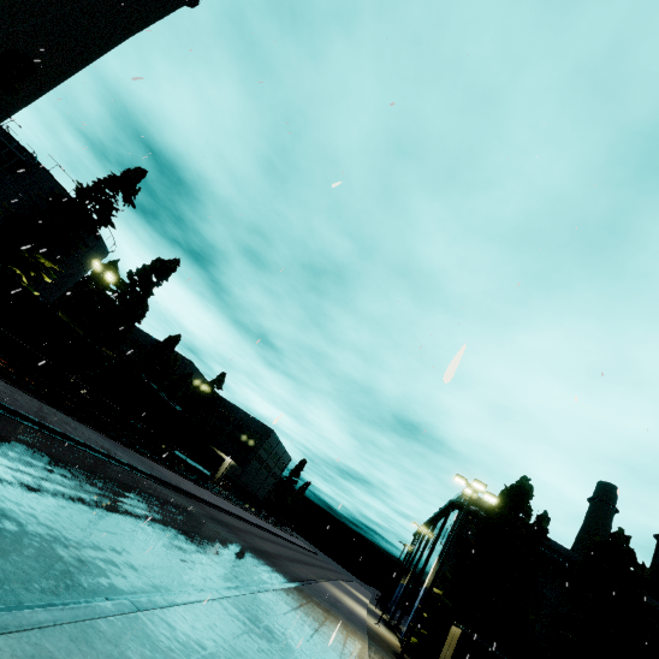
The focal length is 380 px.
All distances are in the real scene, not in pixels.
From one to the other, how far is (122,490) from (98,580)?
34.0ft

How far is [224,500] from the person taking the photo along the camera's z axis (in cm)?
4968

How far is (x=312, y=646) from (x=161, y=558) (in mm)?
5932

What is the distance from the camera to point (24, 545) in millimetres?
7099

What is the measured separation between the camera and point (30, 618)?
15.9ft

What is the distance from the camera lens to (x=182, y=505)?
2430cm

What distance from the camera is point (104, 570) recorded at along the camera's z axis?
8306mm

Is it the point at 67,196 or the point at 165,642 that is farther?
the point at 67,196

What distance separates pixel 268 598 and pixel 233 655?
8.11 m

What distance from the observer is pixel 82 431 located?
22930 millimetres

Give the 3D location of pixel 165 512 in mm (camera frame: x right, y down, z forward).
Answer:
(-7974, 8994, 18589)

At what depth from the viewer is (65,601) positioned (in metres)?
6.14

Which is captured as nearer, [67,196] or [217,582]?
[217,582]

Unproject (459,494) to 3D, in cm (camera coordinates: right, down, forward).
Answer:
(1461, 1857, 4208)

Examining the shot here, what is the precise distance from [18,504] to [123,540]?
3.36 metres

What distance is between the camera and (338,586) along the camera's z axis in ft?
151

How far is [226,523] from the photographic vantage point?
31.4 metres

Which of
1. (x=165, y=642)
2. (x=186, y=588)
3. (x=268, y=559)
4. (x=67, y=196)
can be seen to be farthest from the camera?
(x=67, y=196)

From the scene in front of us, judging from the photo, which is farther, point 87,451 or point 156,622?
point 87,451

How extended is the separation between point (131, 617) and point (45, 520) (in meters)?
3.75

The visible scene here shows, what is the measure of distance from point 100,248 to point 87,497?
3509cm

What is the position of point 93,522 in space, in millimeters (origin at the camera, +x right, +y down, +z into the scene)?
(-6563, 5406, 10644)

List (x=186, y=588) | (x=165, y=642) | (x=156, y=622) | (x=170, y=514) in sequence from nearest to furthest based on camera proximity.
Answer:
1. (x=165, y=642)
2. (x=156, y=622)
3. (x=186, y=588)
4. (x=170, y=514)
